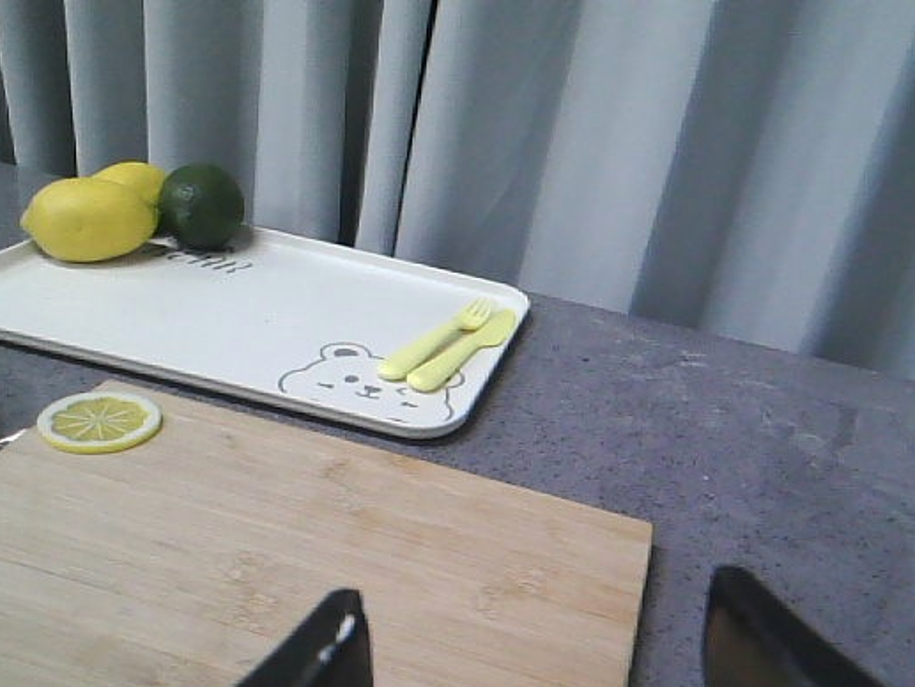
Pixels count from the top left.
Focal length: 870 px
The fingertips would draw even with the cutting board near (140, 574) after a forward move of 0.23 m.
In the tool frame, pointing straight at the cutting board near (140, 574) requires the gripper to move down.
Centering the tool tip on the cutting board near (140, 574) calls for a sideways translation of 0.17 m to the left.
